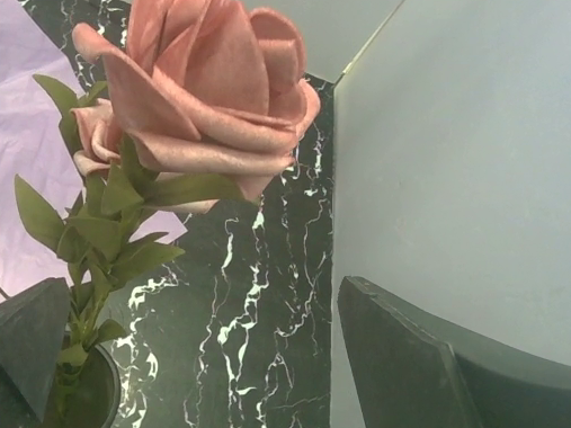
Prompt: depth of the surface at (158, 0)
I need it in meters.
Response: 0.091 meters

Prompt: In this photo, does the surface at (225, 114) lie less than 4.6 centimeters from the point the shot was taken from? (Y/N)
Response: N

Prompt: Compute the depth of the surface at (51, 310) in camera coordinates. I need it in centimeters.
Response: 12.3 centimeters

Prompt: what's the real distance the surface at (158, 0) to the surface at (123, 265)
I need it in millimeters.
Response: 119 millimeters

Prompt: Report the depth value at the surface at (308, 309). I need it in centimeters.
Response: 62.1 centimeters

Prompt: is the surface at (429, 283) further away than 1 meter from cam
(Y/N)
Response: N

